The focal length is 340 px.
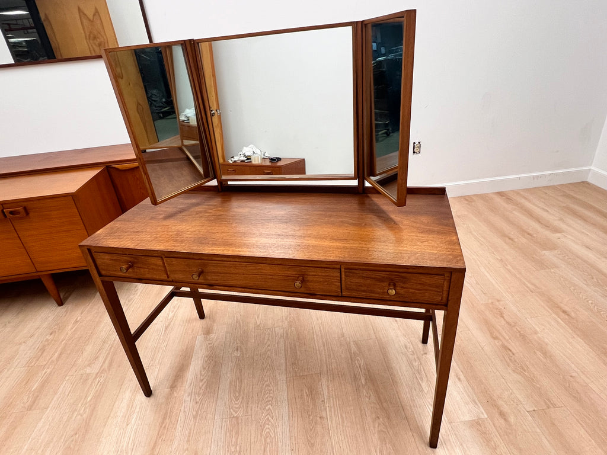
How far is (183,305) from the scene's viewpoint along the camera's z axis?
6.67ft

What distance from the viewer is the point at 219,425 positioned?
1341 millimetres

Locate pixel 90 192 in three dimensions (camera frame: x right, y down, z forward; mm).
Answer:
(-1210, -200, 1953)

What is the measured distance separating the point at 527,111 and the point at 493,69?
1.64 ft

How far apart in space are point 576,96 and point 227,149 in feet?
10.0

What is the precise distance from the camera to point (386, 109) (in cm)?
109

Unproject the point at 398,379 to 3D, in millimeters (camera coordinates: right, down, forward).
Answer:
(405, 651, 1473)

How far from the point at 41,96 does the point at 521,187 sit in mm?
3889

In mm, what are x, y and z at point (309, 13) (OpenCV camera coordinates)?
(41, -1561, 2514)

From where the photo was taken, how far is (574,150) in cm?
306

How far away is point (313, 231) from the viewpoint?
1.10m

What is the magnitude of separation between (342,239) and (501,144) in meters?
2.63

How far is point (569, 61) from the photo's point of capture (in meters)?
2.74

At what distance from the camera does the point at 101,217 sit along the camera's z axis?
2035 mm

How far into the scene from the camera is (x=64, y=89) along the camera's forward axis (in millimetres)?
2316

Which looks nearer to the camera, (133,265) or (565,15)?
(133,265)

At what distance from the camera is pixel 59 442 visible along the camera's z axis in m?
1.32

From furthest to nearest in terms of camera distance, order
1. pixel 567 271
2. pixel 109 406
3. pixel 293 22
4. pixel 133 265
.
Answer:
pixel 293 22 > pixel 567 271 > pixel 109 406 > pixel 133 265

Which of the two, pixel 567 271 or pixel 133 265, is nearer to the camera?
pixel 133 265

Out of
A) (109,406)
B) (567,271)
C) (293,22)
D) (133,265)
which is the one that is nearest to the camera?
(133,265)

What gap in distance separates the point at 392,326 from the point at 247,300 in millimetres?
777

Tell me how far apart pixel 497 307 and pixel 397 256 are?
122cm
